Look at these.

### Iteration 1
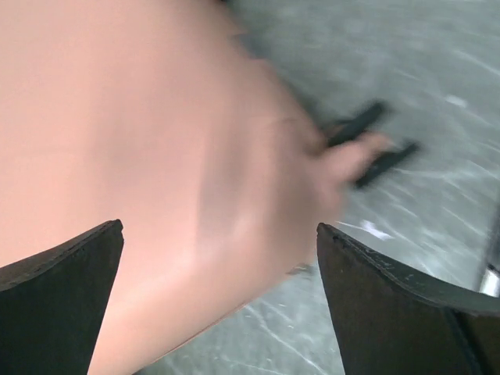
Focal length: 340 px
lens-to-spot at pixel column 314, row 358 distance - 435 millimeters.
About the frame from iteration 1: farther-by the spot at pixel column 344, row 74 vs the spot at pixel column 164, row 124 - 197 millimeters.
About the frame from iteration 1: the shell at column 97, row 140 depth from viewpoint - 253 millimeters.

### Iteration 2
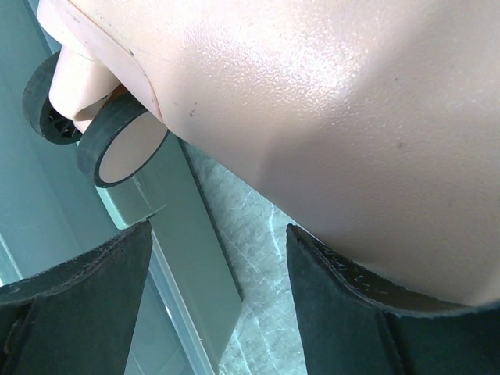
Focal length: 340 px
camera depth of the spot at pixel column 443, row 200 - 85 millimeters.
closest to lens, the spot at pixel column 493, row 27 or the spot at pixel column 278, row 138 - The spot at pixel column 493, row 27.

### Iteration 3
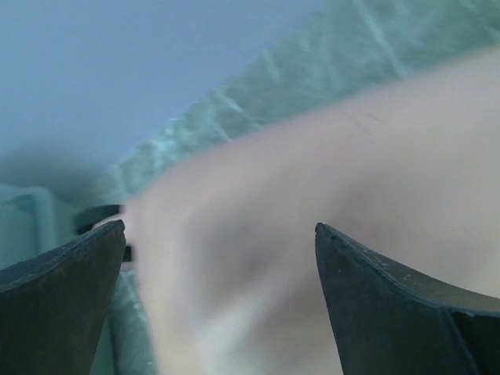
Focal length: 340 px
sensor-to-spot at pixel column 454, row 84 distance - 215 millimeters.
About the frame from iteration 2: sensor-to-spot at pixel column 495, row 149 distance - 75 millimeters.

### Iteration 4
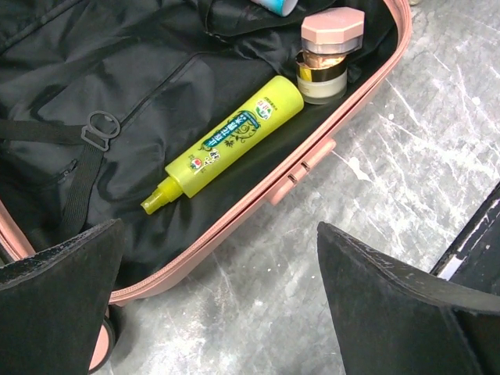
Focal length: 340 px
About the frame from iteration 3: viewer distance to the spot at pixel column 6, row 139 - 371 millimeters.

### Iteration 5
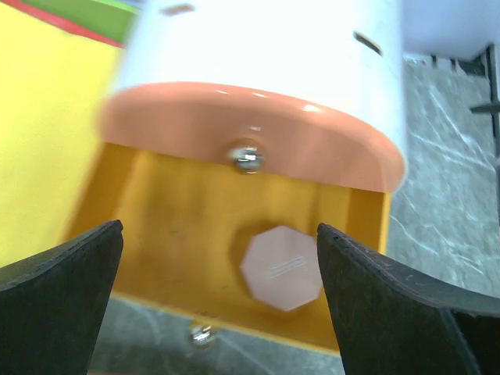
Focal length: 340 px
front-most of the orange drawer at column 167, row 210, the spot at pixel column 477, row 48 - The orange drawer at column 167, row 210.
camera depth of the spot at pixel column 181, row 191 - 312 millimeters.
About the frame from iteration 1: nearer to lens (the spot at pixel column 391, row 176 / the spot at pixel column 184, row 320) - The spot at pixel column 184, row 320.
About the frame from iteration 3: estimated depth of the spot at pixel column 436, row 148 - 205 millimeters.
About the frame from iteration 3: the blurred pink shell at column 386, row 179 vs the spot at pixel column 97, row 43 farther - The spot at pixel column 97, row 43.
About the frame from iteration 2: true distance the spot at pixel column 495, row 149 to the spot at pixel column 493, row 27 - 25 millimeters.
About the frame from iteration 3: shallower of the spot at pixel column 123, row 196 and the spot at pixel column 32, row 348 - The spot at pixel column 32, row 348.
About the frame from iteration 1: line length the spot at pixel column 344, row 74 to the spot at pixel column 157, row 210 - 314 millimeters.
